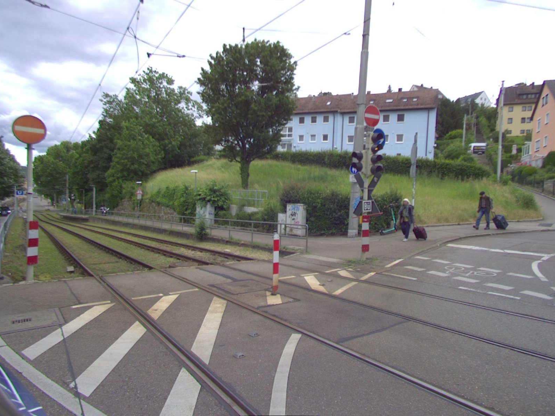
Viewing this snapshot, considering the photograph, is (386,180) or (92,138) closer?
(386,180)

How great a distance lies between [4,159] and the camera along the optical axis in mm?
56875

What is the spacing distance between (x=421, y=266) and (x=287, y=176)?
28762 millimetres

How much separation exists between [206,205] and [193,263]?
1304 cm

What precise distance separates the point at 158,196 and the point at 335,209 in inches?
955

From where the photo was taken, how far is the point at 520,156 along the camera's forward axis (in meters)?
51.9

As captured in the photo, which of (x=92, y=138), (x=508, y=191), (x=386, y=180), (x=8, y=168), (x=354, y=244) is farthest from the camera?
(x=92, y=138)

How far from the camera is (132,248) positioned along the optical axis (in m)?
16.1

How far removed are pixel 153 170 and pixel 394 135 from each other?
3504 centimetres

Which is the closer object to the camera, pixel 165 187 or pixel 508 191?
pixel 508 191

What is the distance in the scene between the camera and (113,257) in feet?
41.6

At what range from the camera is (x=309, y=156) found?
43.1 metres

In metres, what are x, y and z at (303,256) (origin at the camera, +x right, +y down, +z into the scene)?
(0.82, 1.48, 10.84)

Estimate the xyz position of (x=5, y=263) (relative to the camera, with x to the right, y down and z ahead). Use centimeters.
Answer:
(-719, 141, 922)

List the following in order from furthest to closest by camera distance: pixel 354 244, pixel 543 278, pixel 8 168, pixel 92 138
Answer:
1. pixel 92 138
2. pixel 8 168
3. pixel 354 244
4. pixel 543 278

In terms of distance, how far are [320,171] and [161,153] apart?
3129 centimetres

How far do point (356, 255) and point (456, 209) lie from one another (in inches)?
440

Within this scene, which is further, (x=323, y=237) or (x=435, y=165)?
(x=435, y=165)

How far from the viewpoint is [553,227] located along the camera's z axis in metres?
16.0

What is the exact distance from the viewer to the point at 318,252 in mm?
11507

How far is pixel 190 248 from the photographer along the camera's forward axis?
15335mm

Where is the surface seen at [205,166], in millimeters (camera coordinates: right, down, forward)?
(-10438, -5939, 50457)

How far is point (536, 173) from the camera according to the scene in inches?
1469
